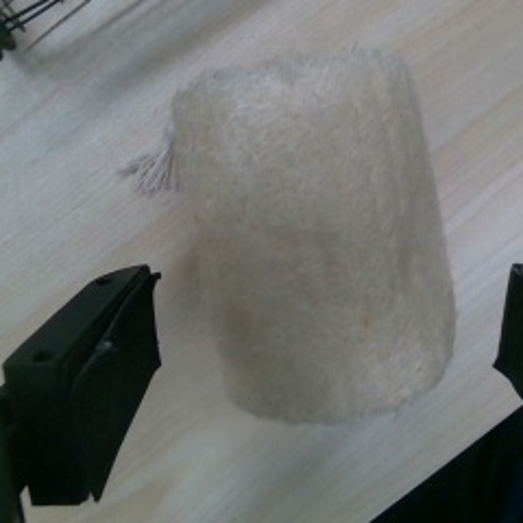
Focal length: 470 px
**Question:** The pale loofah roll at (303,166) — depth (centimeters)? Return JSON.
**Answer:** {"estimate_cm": 9.4}

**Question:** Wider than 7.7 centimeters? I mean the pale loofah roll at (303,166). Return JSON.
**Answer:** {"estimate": false}

